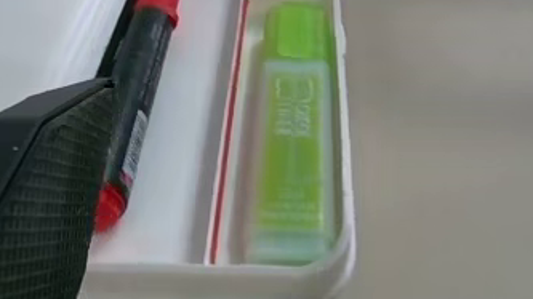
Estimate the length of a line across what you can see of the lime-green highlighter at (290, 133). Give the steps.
True size ≈ 2.3 cm
Opposite edges: (256, 131), (331, 136)
Apparent size = sqrt((331 - 256)^2 + (136 - 131)^2) = 75 px
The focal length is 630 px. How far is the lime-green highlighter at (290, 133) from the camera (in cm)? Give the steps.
Distance from the camera = focal length * true size / apparent size = 630 * 2.3 / 75 = 19.3 cm
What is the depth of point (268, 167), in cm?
18.4
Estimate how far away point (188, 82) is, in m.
0.228
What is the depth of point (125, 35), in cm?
22.6
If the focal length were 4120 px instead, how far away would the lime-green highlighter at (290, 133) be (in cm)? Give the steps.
Distance from the camera = focal length * true size / apparent size = 4120 * 2.3 / 75 = 126.3 cm
